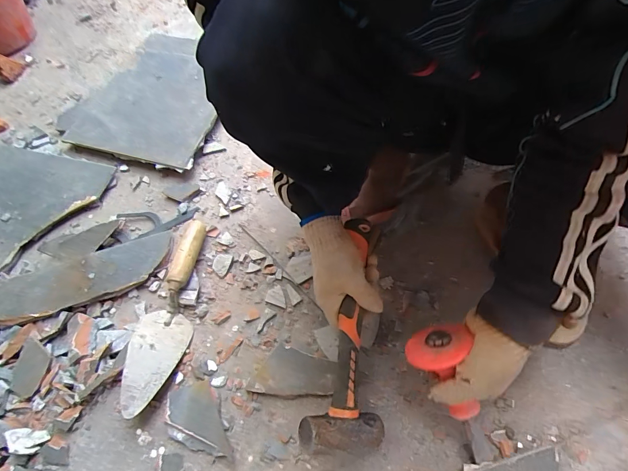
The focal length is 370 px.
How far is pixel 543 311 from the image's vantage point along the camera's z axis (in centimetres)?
33.2

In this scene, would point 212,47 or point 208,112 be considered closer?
point 212,47

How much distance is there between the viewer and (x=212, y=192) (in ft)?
2.196

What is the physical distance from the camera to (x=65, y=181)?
0.698 m

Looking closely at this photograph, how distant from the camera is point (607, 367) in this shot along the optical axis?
479 mm

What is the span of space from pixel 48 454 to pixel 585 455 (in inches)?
26.53

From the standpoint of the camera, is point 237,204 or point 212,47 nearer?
point 212,47

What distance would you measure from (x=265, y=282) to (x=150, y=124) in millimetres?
414

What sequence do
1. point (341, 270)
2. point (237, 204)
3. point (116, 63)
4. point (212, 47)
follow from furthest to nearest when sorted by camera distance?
point (116, 63) → point (237, 204) → point (341, 270) → point (212, 47)

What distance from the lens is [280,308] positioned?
560 mm

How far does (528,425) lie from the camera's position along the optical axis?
460 mm

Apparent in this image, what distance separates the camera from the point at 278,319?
0.552 m

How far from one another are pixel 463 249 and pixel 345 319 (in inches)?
10.33

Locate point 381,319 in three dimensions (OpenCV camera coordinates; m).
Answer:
(0.100, 0.124, 0.539)

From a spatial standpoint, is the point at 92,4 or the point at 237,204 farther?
the point at 92,4

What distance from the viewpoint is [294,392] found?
0.496 m

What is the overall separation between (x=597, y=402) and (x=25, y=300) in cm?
81.8

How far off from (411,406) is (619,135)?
1.246 feet

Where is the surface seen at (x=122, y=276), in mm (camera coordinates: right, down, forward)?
(-299, 65, 571)

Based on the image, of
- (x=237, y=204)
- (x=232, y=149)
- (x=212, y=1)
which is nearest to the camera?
(x=212, y=1)

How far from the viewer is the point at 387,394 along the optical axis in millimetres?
493

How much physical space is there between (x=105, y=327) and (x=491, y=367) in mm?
534

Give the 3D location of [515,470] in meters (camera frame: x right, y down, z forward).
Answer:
(0.230, 0.269, 0.417)
